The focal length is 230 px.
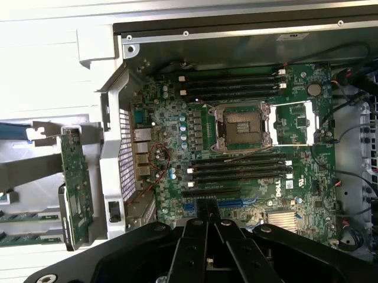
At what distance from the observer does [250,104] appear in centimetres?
35.4

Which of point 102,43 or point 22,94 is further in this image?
point 22,94

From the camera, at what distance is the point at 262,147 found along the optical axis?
1.164ft

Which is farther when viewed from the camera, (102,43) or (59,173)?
(59,173)

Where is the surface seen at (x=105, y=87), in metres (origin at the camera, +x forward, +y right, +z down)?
(0.213, -0.076, -0.052)

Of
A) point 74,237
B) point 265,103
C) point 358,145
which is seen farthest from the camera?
point 358,145

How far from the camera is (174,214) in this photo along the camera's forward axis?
36.5 cm

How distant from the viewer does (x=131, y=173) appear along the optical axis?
306mm

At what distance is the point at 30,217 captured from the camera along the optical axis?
361 millimetres

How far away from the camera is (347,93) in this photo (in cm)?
35.7

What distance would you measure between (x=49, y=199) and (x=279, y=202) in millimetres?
369

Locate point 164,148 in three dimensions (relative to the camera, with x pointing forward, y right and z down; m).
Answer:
(0.357, -0.037, 0.007)

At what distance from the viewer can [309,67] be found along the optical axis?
35.0cm

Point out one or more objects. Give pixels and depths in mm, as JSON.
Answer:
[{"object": "motherboard", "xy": [298, 120], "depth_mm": 355}, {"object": "gpu", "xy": [75, 176], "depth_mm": 321}, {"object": "case", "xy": [112, 154], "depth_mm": 211}]

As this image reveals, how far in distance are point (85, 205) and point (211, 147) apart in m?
0.206

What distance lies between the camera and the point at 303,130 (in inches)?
13.97

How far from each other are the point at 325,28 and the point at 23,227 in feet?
1.614

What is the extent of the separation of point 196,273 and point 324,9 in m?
0.236
